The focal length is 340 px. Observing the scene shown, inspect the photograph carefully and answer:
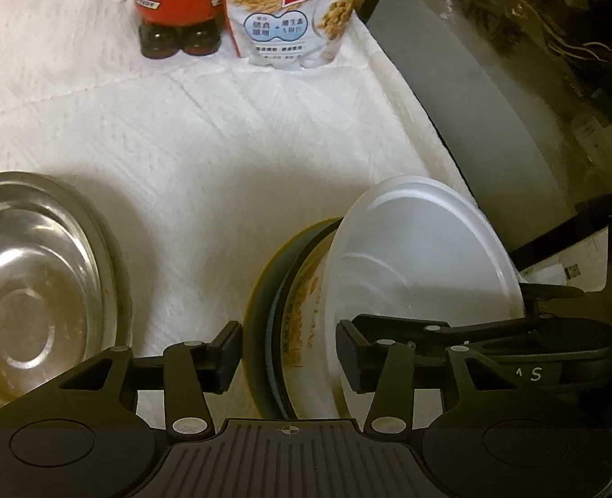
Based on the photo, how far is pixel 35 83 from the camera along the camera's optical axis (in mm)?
217

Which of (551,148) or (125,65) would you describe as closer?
(551,148)

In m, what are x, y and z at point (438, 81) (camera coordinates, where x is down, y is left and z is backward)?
(-0.170, -0.137, -0.295)

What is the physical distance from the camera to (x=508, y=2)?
20.3cm

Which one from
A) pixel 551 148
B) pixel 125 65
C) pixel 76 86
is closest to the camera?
pixel 551 148

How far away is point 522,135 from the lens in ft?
0.754

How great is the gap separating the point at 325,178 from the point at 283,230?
0.064 meters

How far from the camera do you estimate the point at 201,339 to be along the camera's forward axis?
20.3cm

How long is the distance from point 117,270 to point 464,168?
0.300 m

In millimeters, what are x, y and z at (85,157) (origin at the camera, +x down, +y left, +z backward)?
(-73, 176, -221)

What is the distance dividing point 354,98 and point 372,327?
270 mm

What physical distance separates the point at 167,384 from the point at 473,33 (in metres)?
0.359

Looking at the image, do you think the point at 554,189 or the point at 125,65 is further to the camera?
the point at 125,65

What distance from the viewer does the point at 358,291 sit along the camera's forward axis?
0.185 m

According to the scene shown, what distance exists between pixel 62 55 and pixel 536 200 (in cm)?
46.1

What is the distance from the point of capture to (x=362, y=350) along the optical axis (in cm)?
10.6

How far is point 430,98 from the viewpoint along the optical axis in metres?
0.309

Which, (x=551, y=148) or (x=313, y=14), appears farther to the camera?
(x=313, y=14)

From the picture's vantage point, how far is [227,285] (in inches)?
8.78

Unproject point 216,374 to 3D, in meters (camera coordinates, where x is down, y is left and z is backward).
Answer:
(0.038, 0.027, -0.093)

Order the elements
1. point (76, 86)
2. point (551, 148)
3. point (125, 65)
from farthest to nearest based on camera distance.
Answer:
point (125, 65) → point (76, 86) → point (551, 148)

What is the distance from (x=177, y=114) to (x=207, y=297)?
6.39 inches

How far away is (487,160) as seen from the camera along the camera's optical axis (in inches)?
10.52
